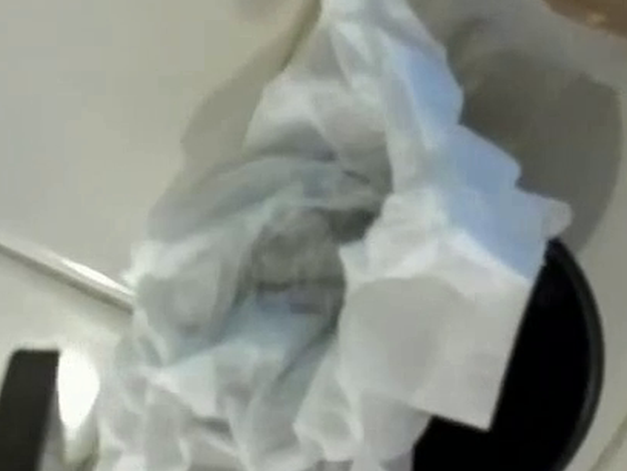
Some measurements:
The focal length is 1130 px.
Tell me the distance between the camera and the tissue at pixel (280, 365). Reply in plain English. The camera is 0.197 m from the tissue at pixel (280, 365).
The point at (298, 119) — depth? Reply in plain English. Approximately 0.211 m.
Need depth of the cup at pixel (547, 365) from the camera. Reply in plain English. Somewhere near 0.215 m.
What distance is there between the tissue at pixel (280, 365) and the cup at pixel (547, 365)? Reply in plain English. My estimate is 0.052 m.
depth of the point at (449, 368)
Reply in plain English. Maybe 0.182 m.
